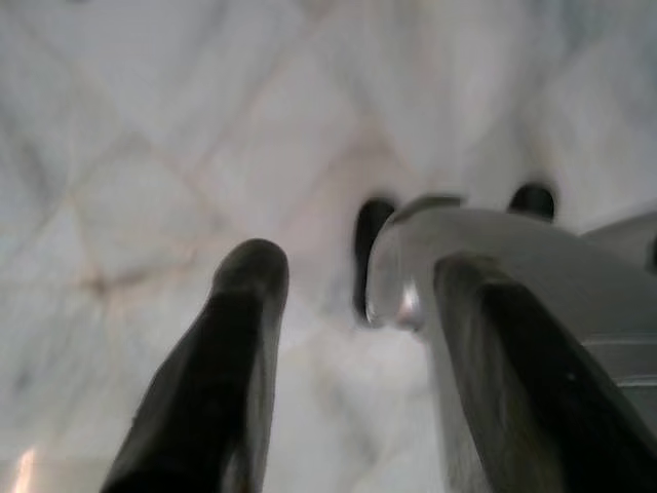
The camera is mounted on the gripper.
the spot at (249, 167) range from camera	60.3 centimeters
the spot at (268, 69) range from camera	57.2 centimeters
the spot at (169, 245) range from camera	63.1 centimeters
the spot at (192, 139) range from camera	59.2 centimeters
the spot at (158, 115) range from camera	58.3 centimeters
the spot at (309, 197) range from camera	61.3 centimeters
